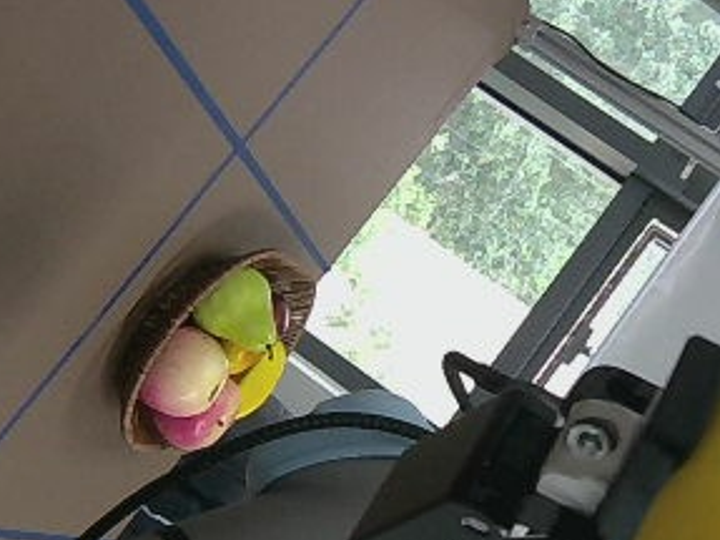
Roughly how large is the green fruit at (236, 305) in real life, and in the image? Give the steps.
Real span ≈ 7.5 cm
Endpoints: (215, 286), (275, 340)
Span in the image = sqrt((275 - 215)^2 + (340 - 286)^2) = 81 px
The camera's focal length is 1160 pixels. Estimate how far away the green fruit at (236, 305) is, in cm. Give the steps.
Distance from the camera = focal length * real span / span in the image = 1160 * 7.5 / 81 = 107.4 cm
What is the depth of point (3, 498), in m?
1.026
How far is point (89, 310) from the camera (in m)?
0.952
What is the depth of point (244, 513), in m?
0.424
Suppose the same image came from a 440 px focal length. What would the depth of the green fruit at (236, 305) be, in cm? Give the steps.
Distance from the camera = focal length * real span / span in the image = 440 * 7.5 / 81 = 40.7 cm
